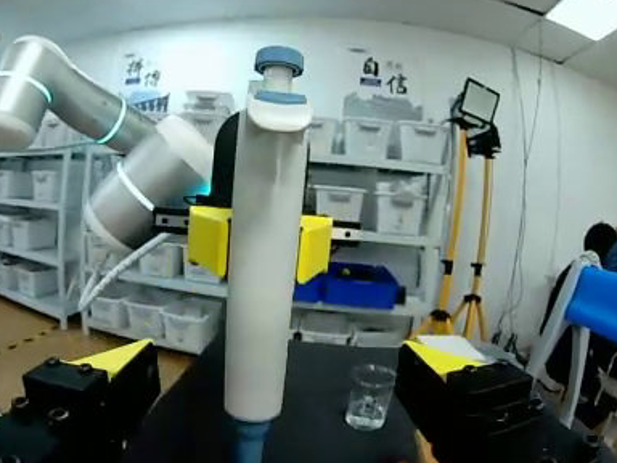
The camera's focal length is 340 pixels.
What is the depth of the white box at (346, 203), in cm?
191.2
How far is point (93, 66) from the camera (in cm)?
264.9
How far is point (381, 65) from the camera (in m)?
2.293
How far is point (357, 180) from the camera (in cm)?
223.8
